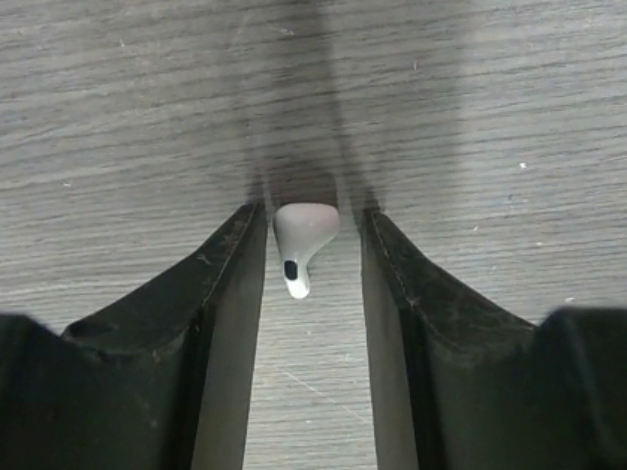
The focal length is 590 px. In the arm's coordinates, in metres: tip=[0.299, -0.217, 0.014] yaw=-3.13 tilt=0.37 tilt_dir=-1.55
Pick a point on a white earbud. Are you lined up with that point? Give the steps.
White earbud: at (307, 225)
Spot straight below the gripper: (310, 219)
Error right in the image ≈ -0.001 m
Error up in the image ≈ 0.000 m
Image right, in the arm's axes = (cos(yaw), sin(yaw)) = (cos(-3.13), sin(-3.13)) = (-1.000, -0.012)
Image up, in the arm's axes = (-sin(yaw), cos(yaw)) = (0.012, -1.000)
Move = error right × image right + error up × image up = -0.001 × (-1.000, -0.012) + 0.000 × (0.012, -1.000) = (0.001, 0.000) m
Goal = tip + move = (0.299, -0.217) + (0.001, 0.000) = (0.300, -0.217) m
Length of the move = √(0.001² + 0.000²) = 0.001 m
Lined up (within 0.02 m)? 0.001 < 0.02, so yes
